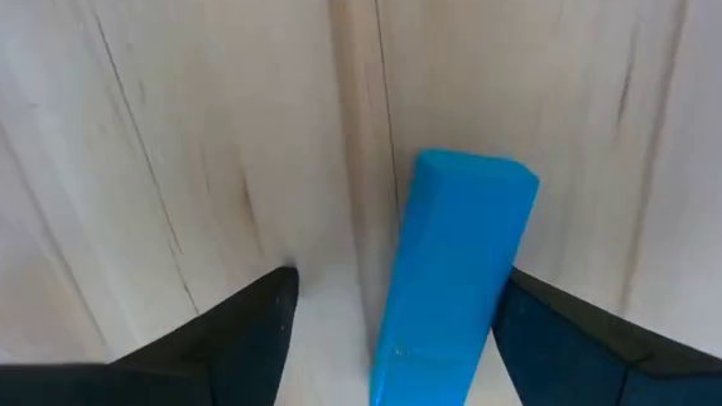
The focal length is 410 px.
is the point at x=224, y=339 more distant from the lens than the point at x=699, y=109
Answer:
no
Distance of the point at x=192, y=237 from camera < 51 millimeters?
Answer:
no
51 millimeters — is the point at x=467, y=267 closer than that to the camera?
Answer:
no
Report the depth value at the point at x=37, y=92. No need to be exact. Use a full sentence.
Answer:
Looking through the camera, the point at x=37, y=92 is about 84 millimeters away.
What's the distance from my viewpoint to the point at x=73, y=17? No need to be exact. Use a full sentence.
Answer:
From the viewpoint of this photo, the point at x=73, y=17 is 79 millimeters away.
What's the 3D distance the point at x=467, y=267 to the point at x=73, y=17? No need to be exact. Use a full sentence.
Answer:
The actual distance between the point at x=467, y=267 and the point at x=73, y=17 is close to 94 millimeters.
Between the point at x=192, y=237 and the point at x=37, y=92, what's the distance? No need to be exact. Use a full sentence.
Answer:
The direct distance between the point at x=192, y=237 and the point at x=37, y=92 works out to 44 millimeters.
